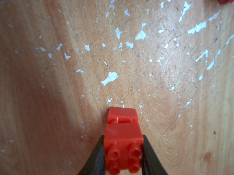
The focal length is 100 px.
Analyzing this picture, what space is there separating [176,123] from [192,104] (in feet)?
0.095

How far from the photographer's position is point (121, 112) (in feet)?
0.349

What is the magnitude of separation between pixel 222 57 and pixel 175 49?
0.057 m

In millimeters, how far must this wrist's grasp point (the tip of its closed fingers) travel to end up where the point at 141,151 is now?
24

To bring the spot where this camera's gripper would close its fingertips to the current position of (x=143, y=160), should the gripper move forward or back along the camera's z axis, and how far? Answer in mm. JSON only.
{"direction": "back", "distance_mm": 18}

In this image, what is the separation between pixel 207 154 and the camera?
13.4cm

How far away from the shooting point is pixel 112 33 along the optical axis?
98 mm

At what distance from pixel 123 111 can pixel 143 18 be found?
9.1 cm

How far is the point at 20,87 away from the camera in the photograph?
0.113 m

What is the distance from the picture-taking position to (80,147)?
0.431ft

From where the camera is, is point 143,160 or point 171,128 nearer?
point 143,160

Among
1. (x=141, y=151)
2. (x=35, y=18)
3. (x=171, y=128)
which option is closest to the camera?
(x=141, y=151)

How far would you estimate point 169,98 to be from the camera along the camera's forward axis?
11.4cm

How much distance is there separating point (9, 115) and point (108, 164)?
12.6 cm

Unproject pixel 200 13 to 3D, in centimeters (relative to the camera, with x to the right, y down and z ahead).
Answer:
(8.4, -7.0, 9.2)

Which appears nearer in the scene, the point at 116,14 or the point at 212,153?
the point at 116,14

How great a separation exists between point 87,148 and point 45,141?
51mm

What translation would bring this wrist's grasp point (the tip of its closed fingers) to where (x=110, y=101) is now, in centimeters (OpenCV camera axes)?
(-1.3, -3.3, 1.9)

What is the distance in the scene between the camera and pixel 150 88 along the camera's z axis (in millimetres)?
111

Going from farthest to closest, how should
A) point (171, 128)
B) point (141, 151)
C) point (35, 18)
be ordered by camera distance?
point (171, 128) → point (35, 18) → point (141, 151)

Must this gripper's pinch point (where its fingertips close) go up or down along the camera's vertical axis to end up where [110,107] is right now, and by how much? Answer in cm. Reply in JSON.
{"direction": "up", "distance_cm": 2.7}

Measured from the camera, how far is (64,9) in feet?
0.309

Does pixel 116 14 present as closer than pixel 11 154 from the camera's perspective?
Yes

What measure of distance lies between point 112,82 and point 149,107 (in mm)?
53

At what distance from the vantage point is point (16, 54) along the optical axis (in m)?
0.105

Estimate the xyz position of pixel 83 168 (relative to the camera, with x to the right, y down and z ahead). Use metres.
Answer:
(-0.020, 0.047, 0.063)

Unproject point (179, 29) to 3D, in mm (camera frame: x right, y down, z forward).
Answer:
(64, -56, 96)
